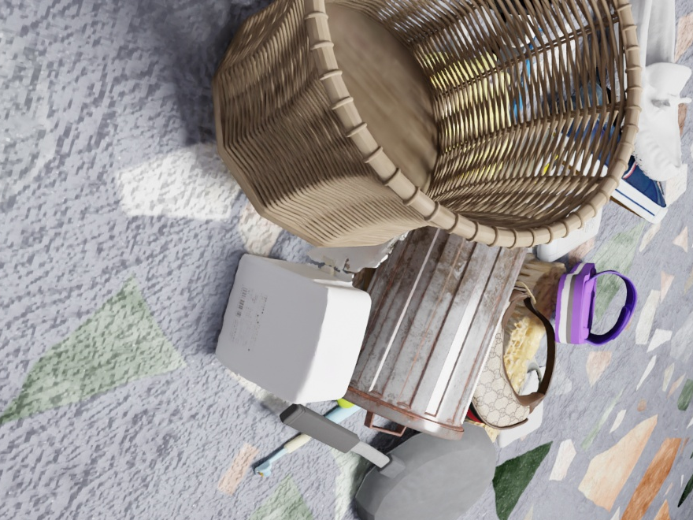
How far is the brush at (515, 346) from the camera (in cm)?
90.2
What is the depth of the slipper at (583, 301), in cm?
92.8
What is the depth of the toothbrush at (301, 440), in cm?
71.7
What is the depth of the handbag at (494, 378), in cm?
83.0
